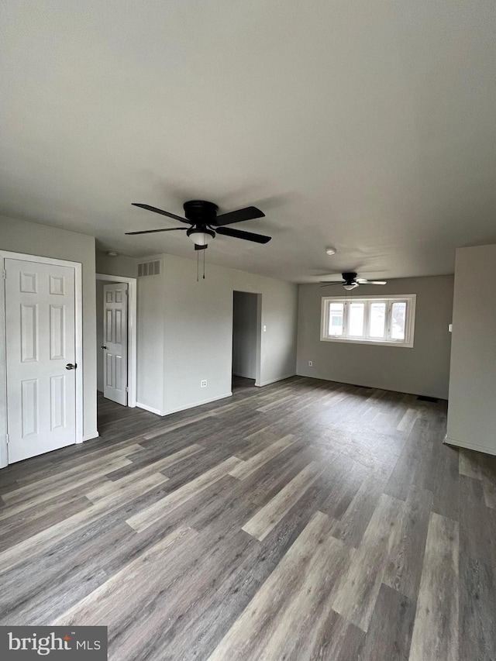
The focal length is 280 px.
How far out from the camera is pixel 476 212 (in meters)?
2.38

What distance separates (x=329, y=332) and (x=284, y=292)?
1.57 meters

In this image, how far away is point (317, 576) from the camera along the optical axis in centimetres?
174

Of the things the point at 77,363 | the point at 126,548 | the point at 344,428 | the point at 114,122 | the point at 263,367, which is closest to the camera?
the point at 114,122

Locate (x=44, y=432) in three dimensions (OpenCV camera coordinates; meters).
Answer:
(-2.30, 1.15, 3.13)

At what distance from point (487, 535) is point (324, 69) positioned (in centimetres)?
314

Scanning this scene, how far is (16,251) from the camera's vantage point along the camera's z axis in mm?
2867

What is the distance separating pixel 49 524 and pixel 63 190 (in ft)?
8.41

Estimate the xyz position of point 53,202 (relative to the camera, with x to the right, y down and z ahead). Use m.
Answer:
(-1.68, -1.11, 2.40)

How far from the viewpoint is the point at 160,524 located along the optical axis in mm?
2125

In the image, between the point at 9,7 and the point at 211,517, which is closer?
the point at 9,7

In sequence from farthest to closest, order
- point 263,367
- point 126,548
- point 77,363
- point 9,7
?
1. point 263,367
2. point 77,363
3. point 126,548
4. point 9,7

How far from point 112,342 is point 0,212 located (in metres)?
2.70

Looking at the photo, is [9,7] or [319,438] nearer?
[9,7]

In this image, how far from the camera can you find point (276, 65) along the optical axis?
3.48ft

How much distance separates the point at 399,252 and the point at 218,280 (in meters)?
2.93

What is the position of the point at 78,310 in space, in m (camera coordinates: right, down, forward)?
(-2.04, -0.24, 3.35)

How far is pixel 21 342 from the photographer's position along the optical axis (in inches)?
115

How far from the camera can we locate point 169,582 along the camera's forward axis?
167cm

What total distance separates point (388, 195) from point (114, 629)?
3.16m

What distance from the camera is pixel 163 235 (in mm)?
3299

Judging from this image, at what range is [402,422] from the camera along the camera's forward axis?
4371 millimetres
